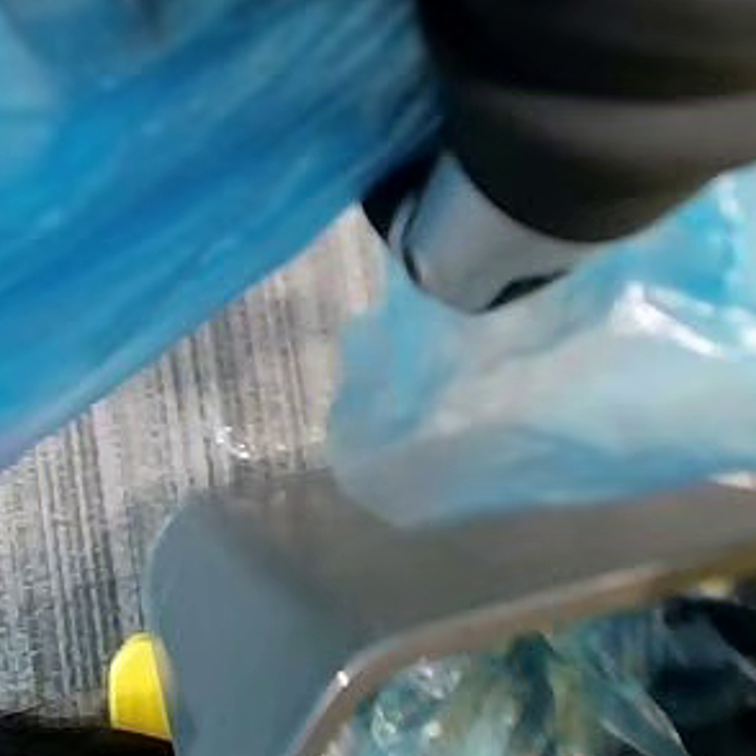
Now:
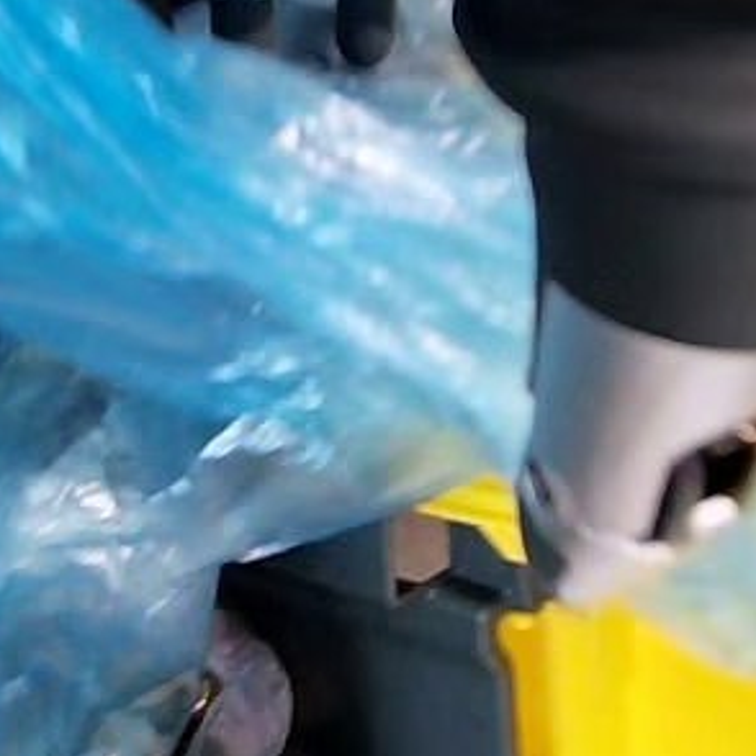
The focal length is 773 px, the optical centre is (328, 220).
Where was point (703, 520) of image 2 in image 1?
on the gripper
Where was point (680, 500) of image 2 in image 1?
on the gripper
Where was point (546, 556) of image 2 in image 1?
on the gripper
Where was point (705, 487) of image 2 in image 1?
on the gripper
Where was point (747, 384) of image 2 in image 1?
on the gripper
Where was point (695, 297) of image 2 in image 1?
on the gripper
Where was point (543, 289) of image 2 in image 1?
on the gripper
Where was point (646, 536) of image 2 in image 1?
on the gripper
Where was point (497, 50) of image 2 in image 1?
on the gripper
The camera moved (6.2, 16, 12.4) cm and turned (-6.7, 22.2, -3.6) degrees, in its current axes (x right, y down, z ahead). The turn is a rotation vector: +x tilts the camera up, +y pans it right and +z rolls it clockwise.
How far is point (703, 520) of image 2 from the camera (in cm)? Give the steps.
In image 1: it moves with the camera, so can't triangulate
Depth by eye: about 8.4 cm
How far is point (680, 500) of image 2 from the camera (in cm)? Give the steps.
In image 1: it moves with the camera, so can't triangulate
Depth by eye: about 8.0 cm
